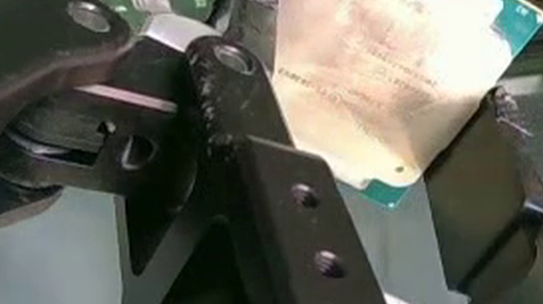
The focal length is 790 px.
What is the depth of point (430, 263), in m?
0.258
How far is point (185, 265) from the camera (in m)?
0.094
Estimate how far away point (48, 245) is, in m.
0.291
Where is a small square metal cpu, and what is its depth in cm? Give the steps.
Location: (396, 38)
Endpoints: (280, 1), (470, 113)
Apparent span = √((470 - 280)² + (113 - 1)²) = 221 px
Actual span ≈ 4.1 cm
Distance from the camera = focal length · actual span / apparent span = 790 · 4.1 / 221 = 14.7 cm
